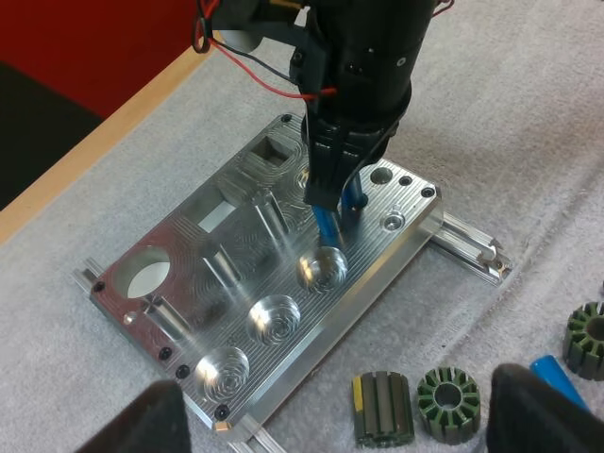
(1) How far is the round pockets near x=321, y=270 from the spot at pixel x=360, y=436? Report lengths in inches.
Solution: 4.5 inches
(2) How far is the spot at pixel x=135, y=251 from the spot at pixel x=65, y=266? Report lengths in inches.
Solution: 4.8 inches
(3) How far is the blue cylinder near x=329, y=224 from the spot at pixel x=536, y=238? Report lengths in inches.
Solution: 6.5 inches
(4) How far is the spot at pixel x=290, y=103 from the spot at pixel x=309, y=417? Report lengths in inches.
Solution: 13.2 inches
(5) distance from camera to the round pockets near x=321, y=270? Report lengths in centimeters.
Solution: 41.4 centimeters
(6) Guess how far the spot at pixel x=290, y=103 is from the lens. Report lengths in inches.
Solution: 23.9 inches
